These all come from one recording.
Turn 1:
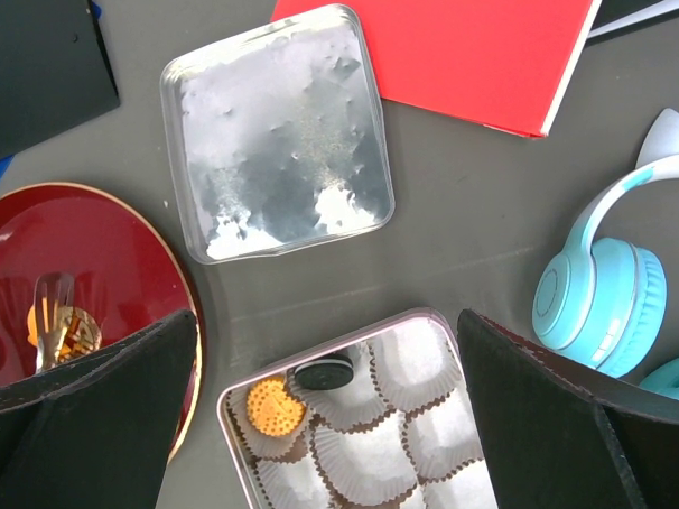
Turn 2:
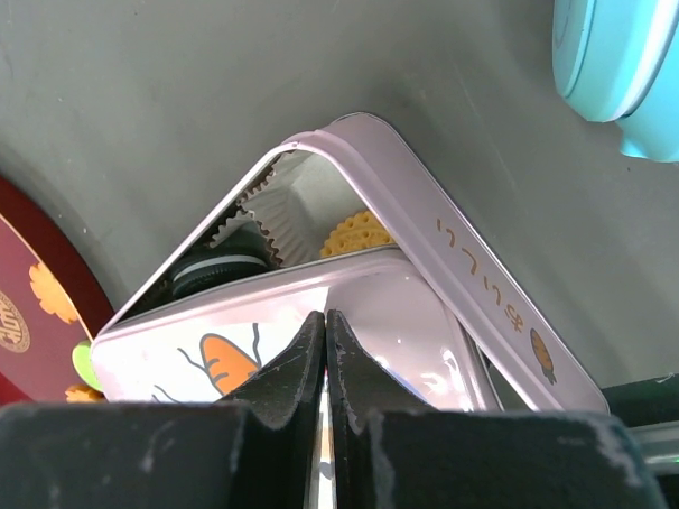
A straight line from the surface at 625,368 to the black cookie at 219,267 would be 17.7 cm long.
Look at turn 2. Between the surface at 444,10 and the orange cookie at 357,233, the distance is 8.6 cm.
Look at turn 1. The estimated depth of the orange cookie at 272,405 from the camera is 35.6 cm.
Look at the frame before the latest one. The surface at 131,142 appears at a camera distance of 40.9 cm.
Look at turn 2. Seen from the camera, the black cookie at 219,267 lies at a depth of 19.2 cm.
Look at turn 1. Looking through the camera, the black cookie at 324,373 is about 32.9 cm away.
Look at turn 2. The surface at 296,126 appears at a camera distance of 19.3 cm.
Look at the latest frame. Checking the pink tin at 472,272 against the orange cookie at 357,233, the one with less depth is the pink tin.
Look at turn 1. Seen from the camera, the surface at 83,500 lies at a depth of 8.0 cm.
